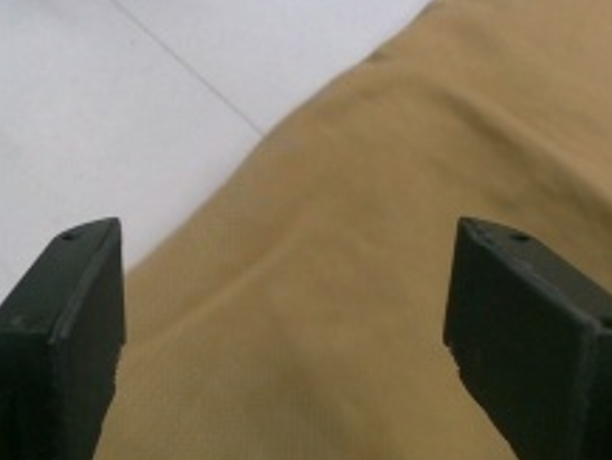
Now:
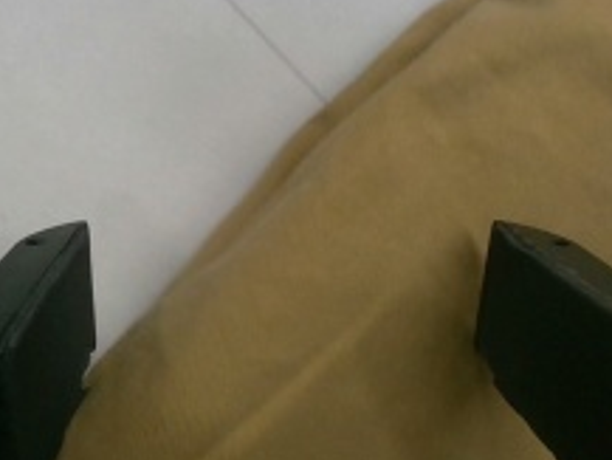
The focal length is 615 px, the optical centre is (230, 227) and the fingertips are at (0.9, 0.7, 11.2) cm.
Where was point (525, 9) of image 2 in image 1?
[385, 64]
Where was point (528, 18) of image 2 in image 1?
[386, 68]
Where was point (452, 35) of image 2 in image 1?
[341, 81]
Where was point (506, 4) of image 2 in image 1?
[373, 63]
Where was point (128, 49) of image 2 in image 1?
[138, 116]
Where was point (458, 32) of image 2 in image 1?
[344, 79]
